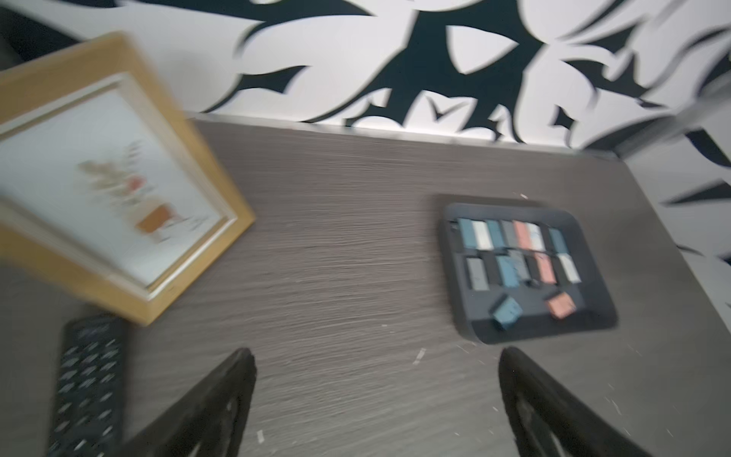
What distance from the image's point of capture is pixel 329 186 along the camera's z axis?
396mm

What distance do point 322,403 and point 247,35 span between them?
423 mm

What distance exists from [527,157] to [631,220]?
0.889 feet

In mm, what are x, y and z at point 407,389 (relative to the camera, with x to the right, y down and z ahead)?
(42, 190, 304)

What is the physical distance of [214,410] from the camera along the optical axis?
0.242 feet

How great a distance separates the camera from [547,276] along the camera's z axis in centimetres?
42.3

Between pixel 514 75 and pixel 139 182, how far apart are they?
0.55 m

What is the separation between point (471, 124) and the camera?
0.52 m

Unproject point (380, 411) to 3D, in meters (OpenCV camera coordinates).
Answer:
(0.010, 0.203, 0.288)

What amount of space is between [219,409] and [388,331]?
271 millimetres

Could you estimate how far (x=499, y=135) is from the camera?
565mm

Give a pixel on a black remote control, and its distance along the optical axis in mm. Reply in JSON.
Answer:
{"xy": [86, 387], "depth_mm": 220}

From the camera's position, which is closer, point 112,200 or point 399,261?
point 112,200

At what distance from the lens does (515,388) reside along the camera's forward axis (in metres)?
0.09

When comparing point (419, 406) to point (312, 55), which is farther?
point (312, 55)

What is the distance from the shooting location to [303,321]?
305 mm

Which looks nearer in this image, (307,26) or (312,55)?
(307,26)

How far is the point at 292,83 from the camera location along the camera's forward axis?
1.257ft
